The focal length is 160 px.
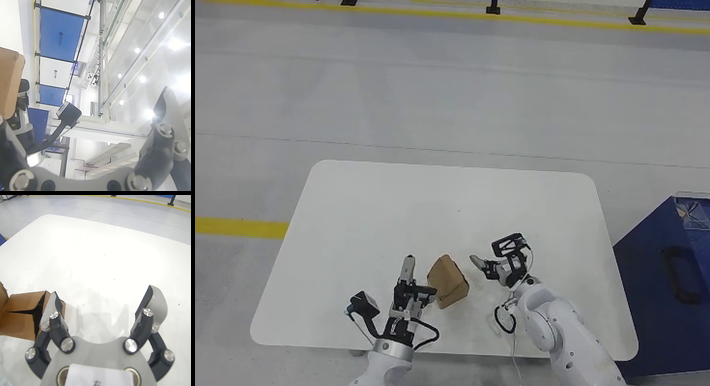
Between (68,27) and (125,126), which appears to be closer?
(68,27)

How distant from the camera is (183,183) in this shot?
0.080 meters

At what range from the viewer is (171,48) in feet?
16.392

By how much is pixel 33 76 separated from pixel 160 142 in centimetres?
478.9

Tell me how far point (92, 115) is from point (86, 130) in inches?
39.75

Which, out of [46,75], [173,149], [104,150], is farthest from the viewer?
[104,150]

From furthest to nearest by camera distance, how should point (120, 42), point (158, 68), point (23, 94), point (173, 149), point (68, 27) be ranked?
point (120, 42)
point (158, 68)
point (68, 27)
point (23, 94)
point (173, 149)

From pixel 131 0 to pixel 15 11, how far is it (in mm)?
6020

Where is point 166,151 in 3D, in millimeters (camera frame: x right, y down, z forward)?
(34, 27, 80)

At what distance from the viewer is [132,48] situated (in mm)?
6170

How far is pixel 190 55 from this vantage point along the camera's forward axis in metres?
4.622

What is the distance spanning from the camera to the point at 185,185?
0.079 meters

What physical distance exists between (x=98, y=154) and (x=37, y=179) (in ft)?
25.941

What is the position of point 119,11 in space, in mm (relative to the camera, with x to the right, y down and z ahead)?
(921, -3188, 5718)

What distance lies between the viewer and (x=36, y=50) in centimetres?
399.7

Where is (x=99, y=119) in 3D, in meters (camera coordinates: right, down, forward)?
(0.189, 1.012, 6.798)

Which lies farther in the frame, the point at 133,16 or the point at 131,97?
the point at 131,97

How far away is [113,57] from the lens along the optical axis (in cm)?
710.9

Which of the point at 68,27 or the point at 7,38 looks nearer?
the point at 7,38

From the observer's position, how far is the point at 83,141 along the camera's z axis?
7.481 metres

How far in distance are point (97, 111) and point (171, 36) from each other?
4.261m

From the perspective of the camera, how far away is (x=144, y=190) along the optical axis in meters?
0.062

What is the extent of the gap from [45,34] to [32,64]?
91.2 centimetres
